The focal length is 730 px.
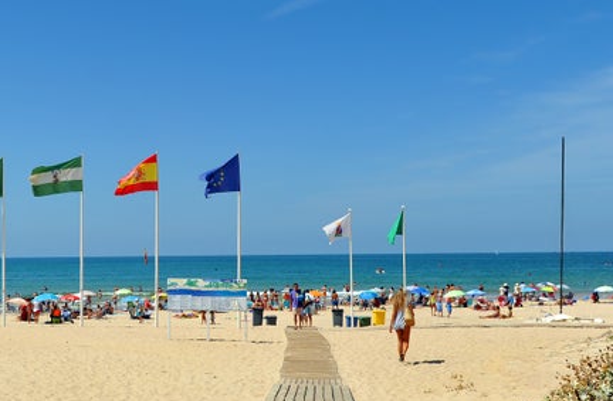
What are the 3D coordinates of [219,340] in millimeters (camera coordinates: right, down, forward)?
(-3017, 4864, 24985)

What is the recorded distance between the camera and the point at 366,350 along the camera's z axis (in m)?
21.8

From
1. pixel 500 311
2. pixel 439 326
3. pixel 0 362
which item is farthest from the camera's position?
pixel 500 311

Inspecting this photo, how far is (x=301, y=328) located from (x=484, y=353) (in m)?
11.5

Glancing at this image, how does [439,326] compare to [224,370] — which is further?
[439,326]

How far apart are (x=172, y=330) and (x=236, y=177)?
267 inches

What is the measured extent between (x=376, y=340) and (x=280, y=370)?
24.3ft

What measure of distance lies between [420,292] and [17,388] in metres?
39.9

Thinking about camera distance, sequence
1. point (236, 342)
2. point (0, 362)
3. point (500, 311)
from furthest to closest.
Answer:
point (500, 311)
point (236, 342)
point (0, 362)

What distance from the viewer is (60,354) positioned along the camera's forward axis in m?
19.8

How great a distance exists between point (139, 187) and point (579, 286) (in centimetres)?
6646

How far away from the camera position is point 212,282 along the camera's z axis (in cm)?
2301

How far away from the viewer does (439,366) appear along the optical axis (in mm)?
18037

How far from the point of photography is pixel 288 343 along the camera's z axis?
2413cm

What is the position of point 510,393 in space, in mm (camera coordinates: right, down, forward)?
(3757, 3608, 14000)

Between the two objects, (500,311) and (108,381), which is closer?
(108,381)

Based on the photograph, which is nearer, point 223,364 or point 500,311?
point 223,364

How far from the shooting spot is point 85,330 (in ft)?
91.0

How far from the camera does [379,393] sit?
14.8 metres

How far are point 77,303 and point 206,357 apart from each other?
31901mm

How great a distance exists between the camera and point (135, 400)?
44.9 ft

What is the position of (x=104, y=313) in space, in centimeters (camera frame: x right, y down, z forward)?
(-1145, 644, 4039)

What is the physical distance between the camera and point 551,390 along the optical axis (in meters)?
13.4
